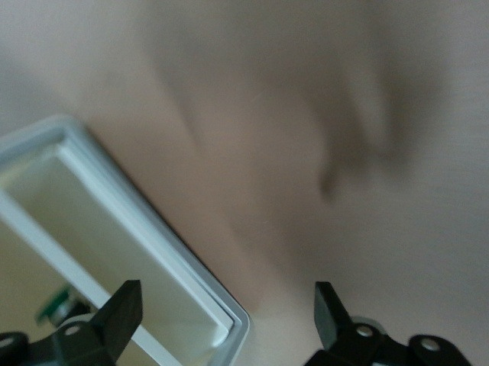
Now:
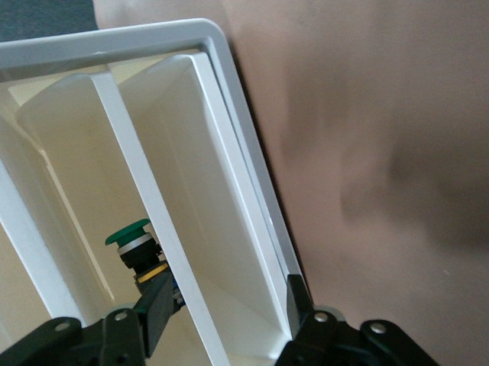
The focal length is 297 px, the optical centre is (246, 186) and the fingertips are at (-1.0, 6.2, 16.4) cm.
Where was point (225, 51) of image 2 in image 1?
[84, 134]
